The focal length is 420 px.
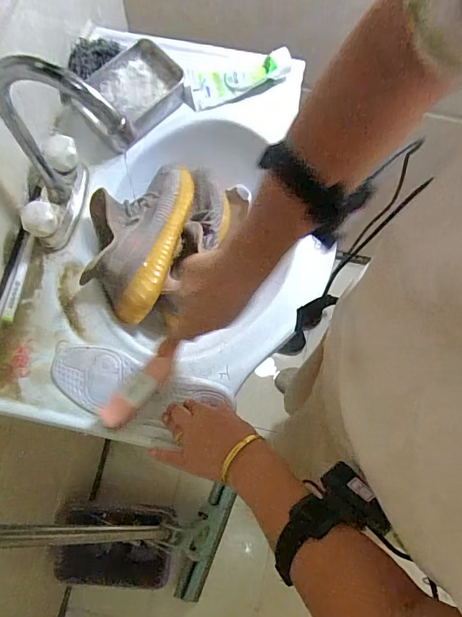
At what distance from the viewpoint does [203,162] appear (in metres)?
0.687

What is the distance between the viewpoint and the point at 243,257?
0.409 m

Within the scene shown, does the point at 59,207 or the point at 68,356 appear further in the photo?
the point at 59,207

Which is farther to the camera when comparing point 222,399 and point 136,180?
point 136,180

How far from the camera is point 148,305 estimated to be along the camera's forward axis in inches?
21.74

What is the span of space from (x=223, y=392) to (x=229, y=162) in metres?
0.368

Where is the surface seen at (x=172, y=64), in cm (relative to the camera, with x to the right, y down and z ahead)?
(-8.5, -33.6, 67.0)

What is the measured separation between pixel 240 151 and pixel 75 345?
1.253 feet

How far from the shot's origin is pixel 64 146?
58.6 centimetres

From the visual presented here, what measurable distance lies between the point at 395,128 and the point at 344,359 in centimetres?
17.7

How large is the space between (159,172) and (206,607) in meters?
1.094

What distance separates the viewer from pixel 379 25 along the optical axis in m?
0.308

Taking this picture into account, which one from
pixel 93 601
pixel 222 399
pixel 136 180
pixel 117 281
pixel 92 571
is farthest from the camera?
pixel 93 601

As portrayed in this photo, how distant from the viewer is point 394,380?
0.814 feet

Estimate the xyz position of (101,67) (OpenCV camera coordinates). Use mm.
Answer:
(-187, -333, 668)

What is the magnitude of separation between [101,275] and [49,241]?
9.9 cm

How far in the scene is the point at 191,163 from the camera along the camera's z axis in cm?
68.4

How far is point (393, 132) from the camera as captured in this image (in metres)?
0.348

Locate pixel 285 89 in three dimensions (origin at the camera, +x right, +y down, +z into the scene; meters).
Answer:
(0.078, -0.311, 0.691)

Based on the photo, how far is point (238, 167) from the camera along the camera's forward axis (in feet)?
2.275

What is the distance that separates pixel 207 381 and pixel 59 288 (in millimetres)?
240

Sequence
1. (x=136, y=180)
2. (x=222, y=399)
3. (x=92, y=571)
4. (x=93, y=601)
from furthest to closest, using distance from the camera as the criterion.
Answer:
(x=93, y=601)
(x=92, y=571)
(x=136, y=180)
(x=222, y=399)

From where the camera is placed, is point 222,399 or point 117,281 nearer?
point 222,399
